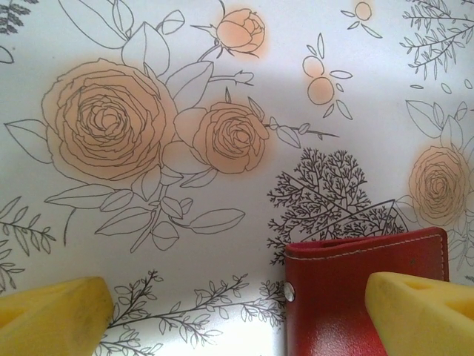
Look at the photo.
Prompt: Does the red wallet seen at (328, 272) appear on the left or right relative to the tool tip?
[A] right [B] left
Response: [A]

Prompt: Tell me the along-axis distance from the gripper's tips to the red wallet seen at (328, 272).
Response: 0.7 centimeters.

